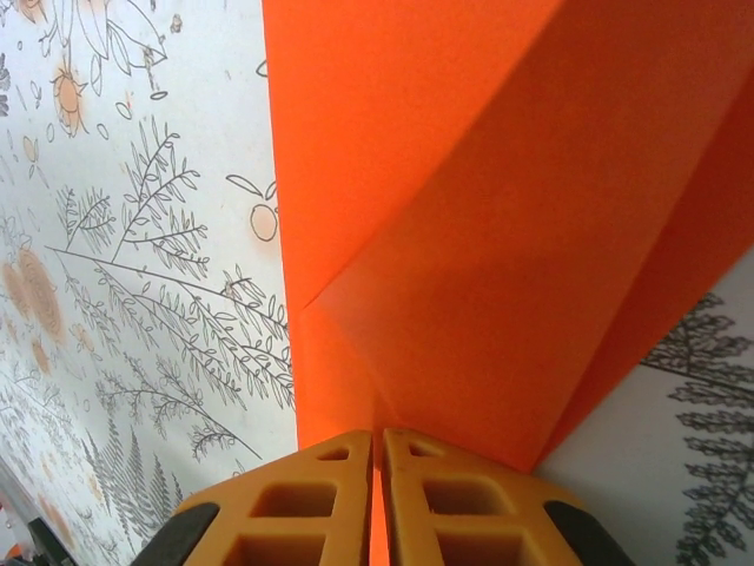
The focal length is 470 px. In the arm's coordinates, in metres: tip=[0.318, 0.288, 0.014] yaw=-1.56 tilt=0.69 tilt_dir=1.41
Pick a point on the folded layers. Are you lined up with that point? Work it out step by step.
Folded layers: pixel (495, 236)
Going straight down, the gripper lands at: (386, 446)
Offset right in the picture: about 0.020 m
Offset up in the picture: about 0.048 m
Picture right, in the arm's axes = (cos(yaw), sin(yaw)) = (cos(-1.56), sin(-1.56)) = (0.011, -1.000)
Picture up, in the arm's axes = (-sin(yaw), cos(yaw)) = (1.000, 0.011)
Move = offset right * picture right + offset up * picture up = 0.020 * (0.011, -1.000) + 0.048 * (1.000, 0.011) = (0.048, -0.019) m
Goal = tip + move = (0.318, 0.288) + (0.048, -0.019) = (0.366, 0.269) m
Length of the move = sqrt(0.048^2 + (-0.019)^2) = 0.052 m
Lined up (within 0.02 m)? 0.052 >= 0.02, so no
